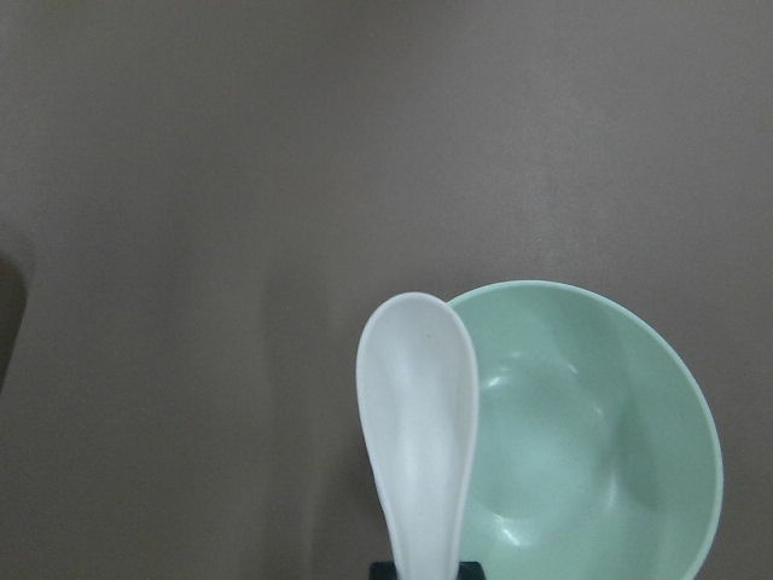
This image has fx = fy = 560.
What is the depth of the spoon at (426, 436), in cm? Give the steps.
True size: about 3.4 cm
Edges: (365, 438), (476, 435)
Apparent size = sqrt((476 - 365)^2 + (438 - 435)^2) = 111 px
Depth = focal length * true size / apparent size = 560 * 3.4 / 111 = 17.2 cm
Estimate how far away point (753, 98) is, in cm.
35.6
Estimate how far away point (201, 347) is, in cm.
28.1
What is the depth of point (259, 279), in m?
0.295
